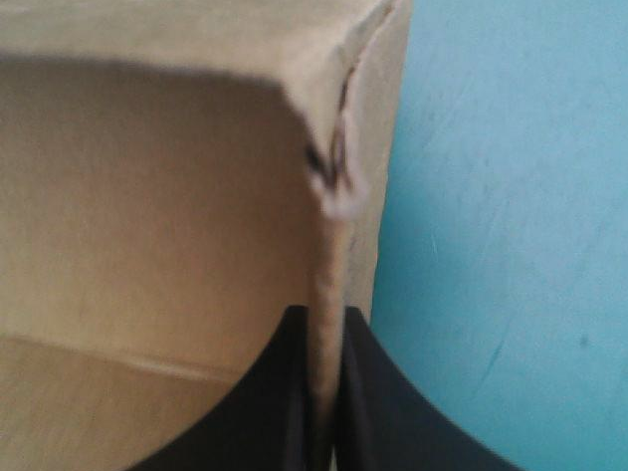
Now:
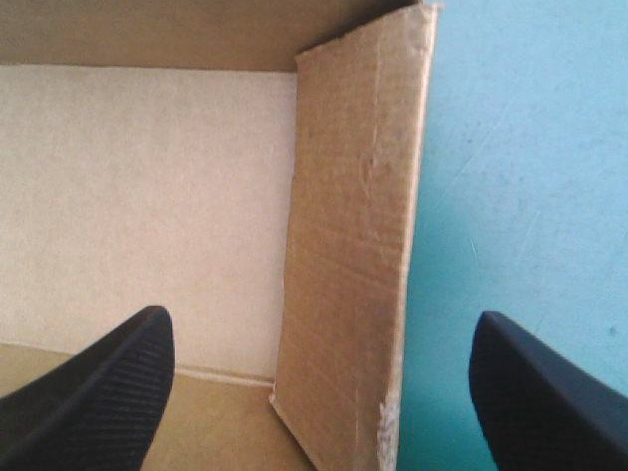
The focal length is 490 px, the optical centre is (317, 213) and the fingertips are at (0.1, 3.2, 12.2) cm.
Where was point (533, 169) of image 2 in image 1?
[500, 150]
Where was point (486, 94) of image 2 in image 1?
[449, 60]
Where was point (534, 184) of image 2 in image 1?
[501, 168]
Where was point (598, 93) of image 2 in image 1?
[570, 58]
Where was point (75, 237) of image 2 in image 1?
out of view
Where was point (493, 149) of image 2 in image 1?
[456, 126]
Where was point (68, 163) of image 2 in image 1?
out of view
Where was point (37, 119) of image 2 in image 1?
out of view
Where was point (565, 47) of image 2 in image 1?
[535, 5]
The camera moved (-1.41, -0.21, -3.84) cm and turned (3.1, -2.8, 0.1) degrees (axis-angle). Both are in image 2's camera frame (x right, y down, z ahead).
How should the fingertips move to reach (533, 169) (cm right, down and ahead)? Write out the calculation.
Match in image 1: (500, 150)
Lens distortion: small
Corrected for the turn = (500, 150) rotated by (-3.1, 2.8, -0.1) degrees = (527, 175)
Shift in x = 527 - 533 = -6 px, too small to triangulate
Estimated depth: about 24.6 cm
Right of the camera = (x - centre x) * depth / focal length = (533 - 317) * 24.6 / 490 = 10.8 cm
Down from the camera = (y - centre y) * depth / focal length = (169 - 213) * 24.6 / 490 = -2.2 cm
From the fingertips = (right, down, depth) - fingertips = (10.8, -2.2, 24.6) - (0.1, 3.2, 12.2) = (10.7, -5.4, 12.4) cm
Between the fingers? no
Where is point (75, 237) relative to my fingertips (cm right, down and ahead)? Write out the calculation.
Match in image 1: out of view, so can't triangulate
Estimated depth: about 29.4 cm
Right of the camera = (x - centre x) * depth / focal length = (75 - 317) * 29.4 / 490 = -14.5 cm
Down from the camera = (y - centre y) * depth / focal length = (237 - 213) * 29.4 / 490 = 1.4 cm
From the fingertips = (right, down, depth) - fingertips = (-14.5, 1.4, 29.4) - (0.1, 3.2, 12.2) = (-14.6, -1.8, 17.2) cm
Between the fingers? no
